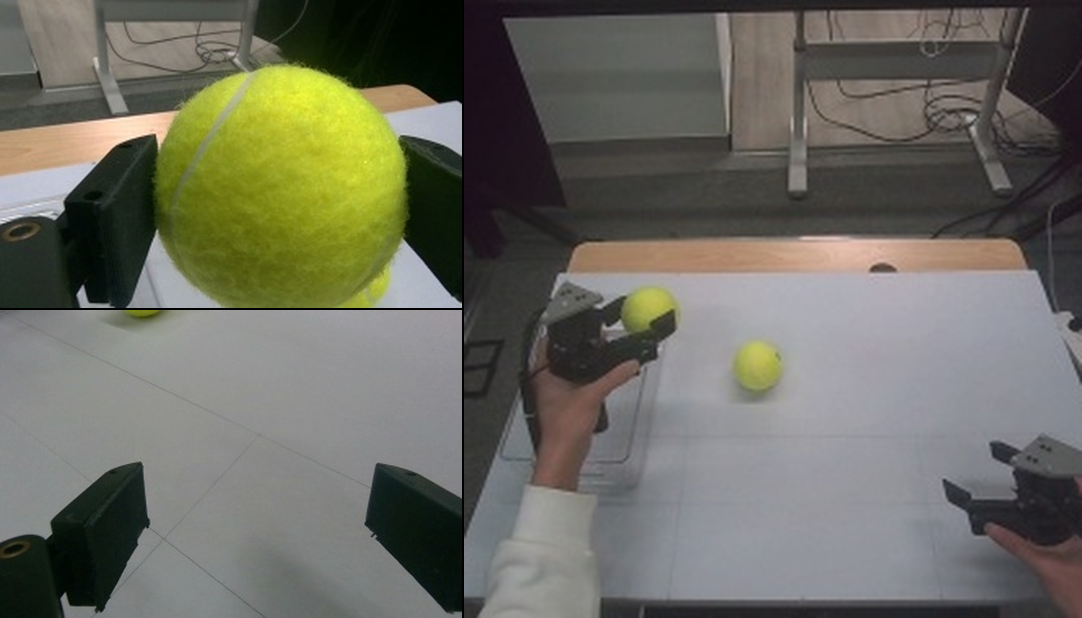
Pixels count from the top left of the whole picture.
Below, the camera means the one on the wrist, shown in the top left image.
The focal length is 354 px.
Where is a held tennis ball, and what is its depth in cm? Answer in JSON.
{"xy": [280, 191], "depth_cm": 7.9}
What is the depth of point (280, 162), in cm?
7.9
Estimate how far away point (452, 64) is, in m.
1.283
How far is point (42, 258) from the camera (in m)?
0.066
